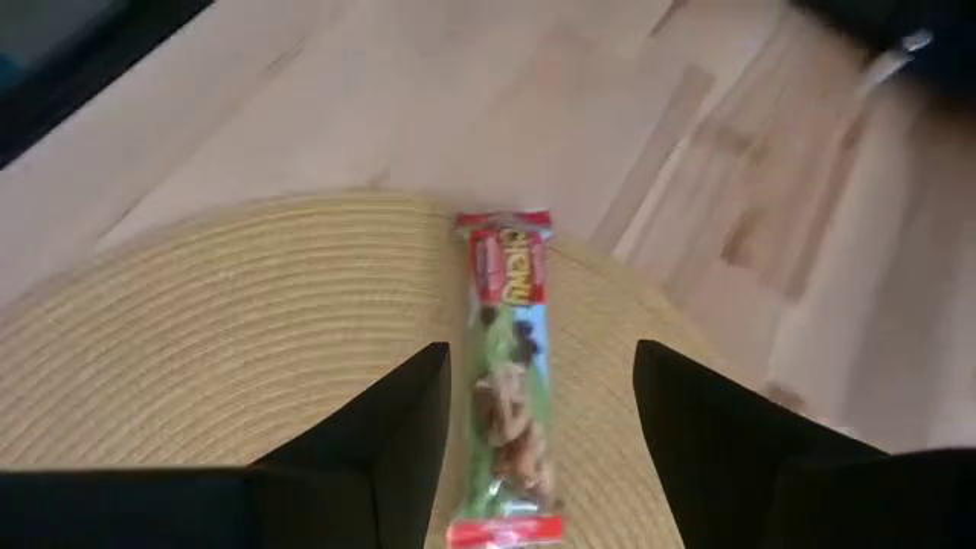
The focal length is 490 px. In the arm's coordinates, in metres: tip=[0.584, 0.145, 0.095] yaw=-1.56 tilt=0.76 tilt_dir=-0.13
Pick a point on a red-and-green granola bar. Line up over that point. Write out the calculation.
Red-and-green granola bar: pixel (507, 400)
Going straight down, the gripper lands at: (494, 408)
Error right in the image ≈ 0.005 m
Error up in the image ≈ 0.003 m
Image right, in the arm's axes = (cos(yaw), sin(yaw)) = (cos(-1.56), sin(-1.56)) = (0.011, -1.000)
Image up, in the arm's axes = (-sin(yaw), cos(yaw)) = (1.000, 0.011)
Move = error right × image right + error up × image up = 0.005 × (0.011, -1.000) + 0.003 × (1.000, 0.011) = (0.003, -0.005) m
New position = tip + move = (0.584, 0.145) + (0.003, -0.005) = (0.587, 0.140) m
Length of the move = √(0.003² + (-0.005)²) = 0.006 m
Lined up before moving (within 0.02 m)? 0.006 < 0.02, so yes
